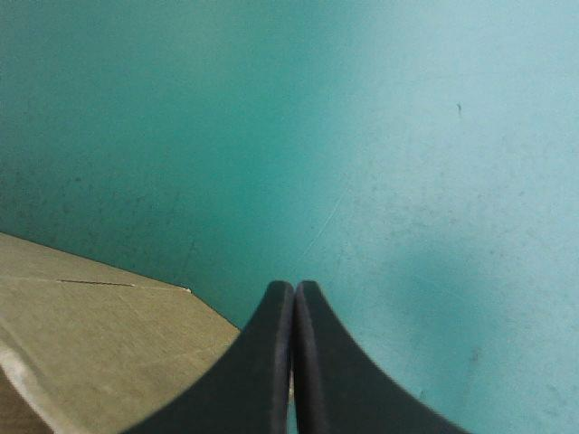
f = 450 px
pixel x=275, y=274 camera depth: 296 mm
pixel x=221, y=372 camera depth: 76 mm
pixel x=290, y=158 camera depth: 303 mm
pixel x=353, y=235 camera depth: 284 mm
pixel x=550, y=168 camera depth: 255 mm
pixel x=30, y=186 camera depth: 372 mm
